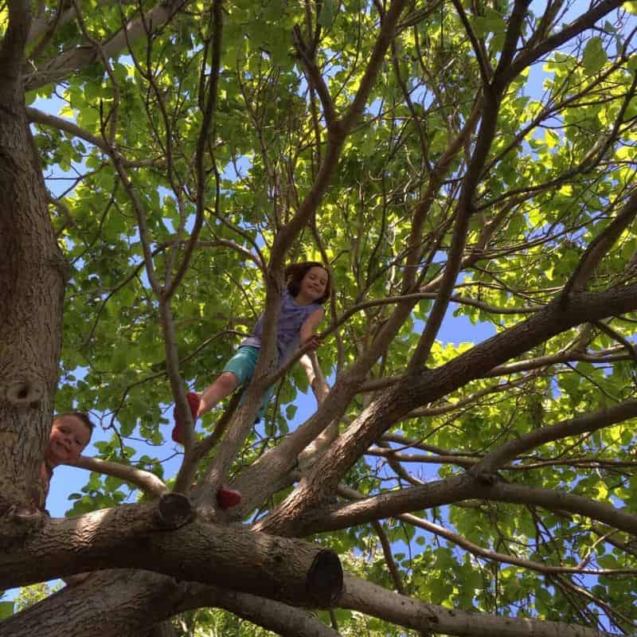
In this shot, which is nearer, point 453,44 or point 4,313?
point 4,313

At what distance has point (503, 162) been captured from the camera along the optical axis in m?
4.29

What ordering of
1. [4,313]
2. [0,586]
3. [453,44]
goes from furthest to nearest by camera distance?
[453,44] → [4,313] → [0,586]

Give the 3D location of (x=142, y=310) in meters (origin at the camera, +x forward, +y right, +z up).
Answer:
(4.82, -1.40, 0.06)

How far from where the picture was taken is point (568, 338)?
4859 mm

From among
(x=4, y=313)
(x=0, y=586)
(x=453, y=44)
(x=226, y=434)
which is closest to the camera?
(x=0, y=586)

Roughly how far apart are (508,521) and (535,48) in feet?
10.5

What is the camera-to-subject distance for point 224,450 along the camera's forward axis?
2881mm

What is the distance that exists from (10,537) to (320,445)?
2.23 m

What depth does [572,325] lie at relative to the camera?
2.47 m

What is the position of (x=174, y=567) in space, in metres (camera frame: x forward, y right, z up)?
(1.93, -0.46, -0.79)

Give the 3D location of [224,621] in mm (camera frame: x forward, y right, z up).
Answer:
(5203, -808, -2593)

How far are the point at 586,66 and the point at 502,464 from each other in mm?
1789

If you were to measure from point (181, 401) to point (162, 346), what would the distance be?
6.89 feet

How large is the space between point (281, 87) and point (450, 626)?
2.97 m

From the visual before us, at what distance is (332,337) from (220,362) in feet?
3.32

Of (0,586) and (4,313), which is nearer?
(0,586)

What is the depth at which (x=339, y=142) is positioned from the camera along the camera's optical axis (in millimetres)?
2682

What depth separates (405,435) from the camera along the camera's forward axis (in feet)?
17.7

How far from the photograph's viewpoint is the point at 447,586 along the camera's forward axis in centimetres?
364

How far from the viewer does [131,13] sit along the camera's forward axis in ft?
12.4

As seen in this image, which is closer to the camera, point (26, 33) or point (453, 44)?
point (26, 33)

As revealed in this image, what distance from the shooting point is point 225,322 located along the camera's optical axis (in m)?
4.86
